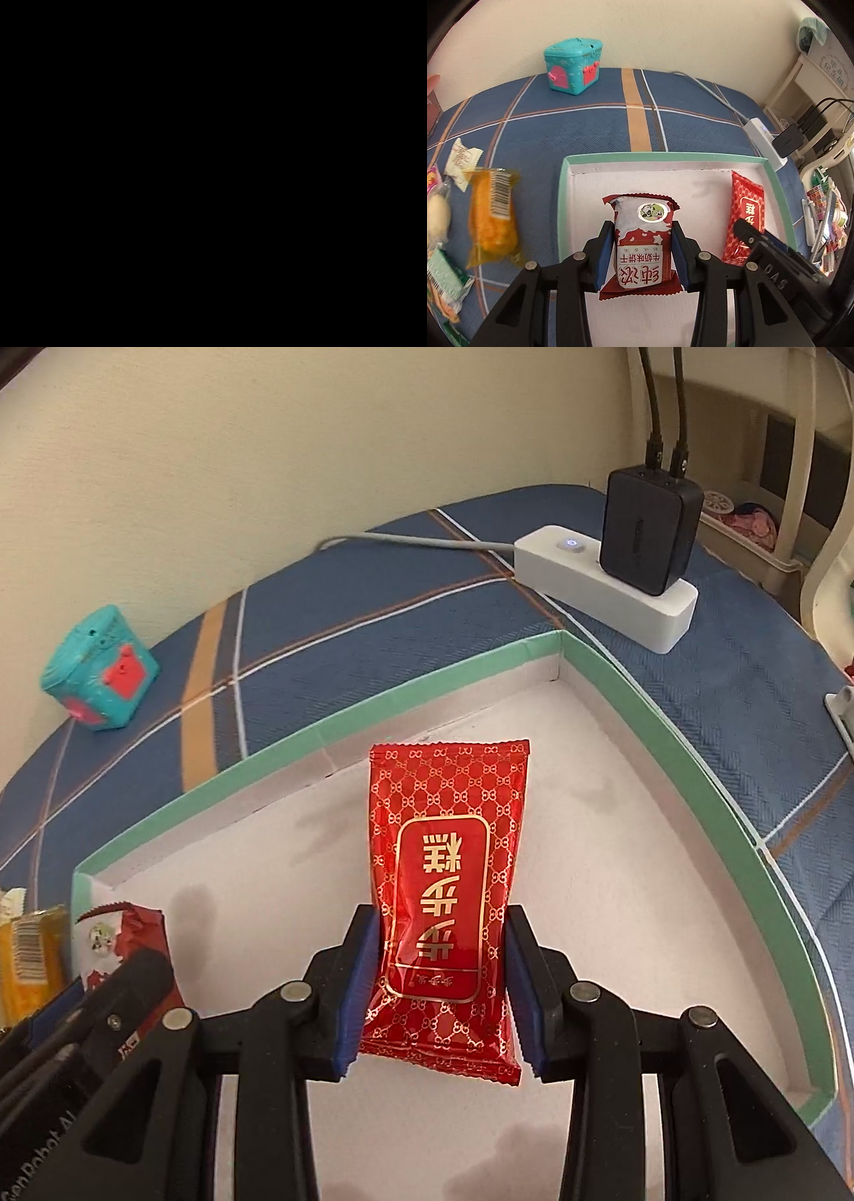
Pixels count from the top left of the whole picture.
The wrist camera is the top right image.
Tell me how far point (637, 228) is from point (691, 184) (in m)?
0.11

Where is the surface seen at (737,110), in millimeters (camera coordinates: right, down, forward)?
(232, -175, 313)

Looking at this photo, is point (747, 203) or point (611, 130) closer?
point (747, 203)

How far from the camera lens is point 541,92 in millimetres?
221

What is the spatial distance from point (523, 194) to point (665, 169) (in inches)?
6.48

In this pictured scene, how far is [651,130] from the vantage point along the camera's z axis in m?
0.21

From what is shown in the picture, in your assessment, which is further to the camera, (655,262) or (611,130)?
(611,130)

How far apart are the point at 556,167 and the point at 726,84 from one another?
1.555 feet

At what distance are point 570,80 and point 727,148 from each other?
0.28 meters

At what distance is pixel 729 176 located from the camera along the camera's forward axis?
8.23 inches

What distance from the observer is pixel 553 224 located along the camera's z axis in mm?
142

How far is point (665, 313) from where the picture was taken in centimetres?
12.1

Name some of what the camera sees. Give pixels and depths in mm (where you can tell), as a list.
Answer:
- green-rimmed tray (561, 203): 125 mm
- orange packet (492, 211)
- red packet (746, 216): 158 mm
- blue plaid cloth (587, 128): 197 mm
- maroon-and-white biscuit packet (640, 240): 105 mm

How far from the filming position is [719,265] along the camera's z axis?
0.07 metres

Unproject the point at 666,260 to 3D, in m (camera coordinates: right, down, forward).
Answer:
(0.019, 0.055, 0.106)

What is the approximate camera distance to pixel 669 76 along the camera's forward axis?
12.33 inches

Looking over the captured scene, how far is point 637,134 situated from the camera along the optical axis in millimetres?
206

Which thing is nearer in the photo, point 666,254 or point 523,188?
point 666,254
